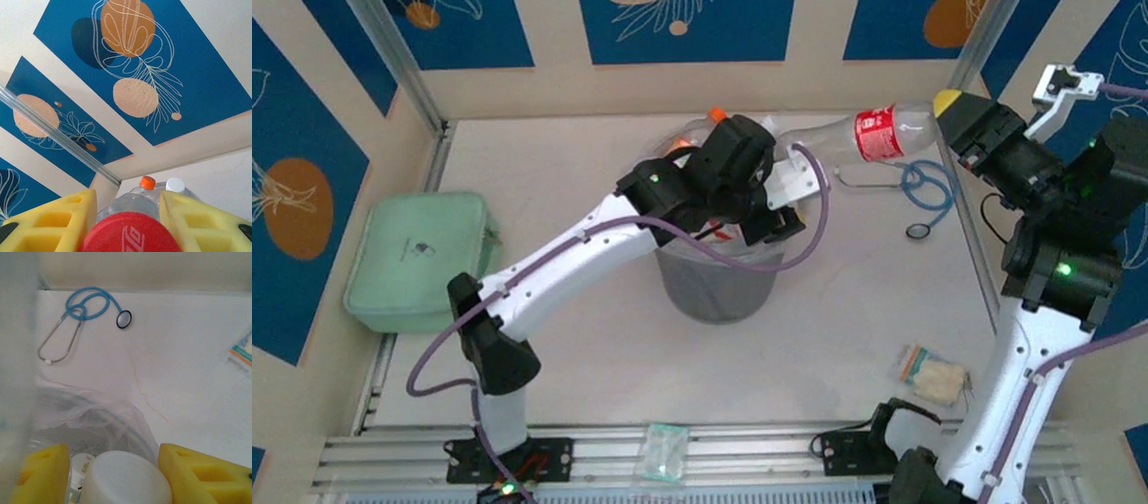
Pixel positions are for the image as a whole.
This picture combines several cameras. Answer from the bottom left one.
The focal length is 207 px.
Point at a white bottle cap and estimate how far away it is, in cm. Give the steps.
Location: (125, 477)
Endpoints: (85, 477), (164, 477)
Size in pixels = 164 - 85 = 79 px
Actual size: about 3.1 cm
Distance from the camera = focal length * actual size / size in pixels = 207 * 3.1 / 79 = 8.1 cm
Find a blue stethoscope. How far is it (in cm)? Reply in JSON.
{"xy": [84, 310], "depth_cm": 55.3}
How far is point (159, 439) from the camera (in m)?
0.380
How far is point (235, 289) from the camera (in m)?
0.515
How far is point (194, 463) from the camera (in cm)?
7.0
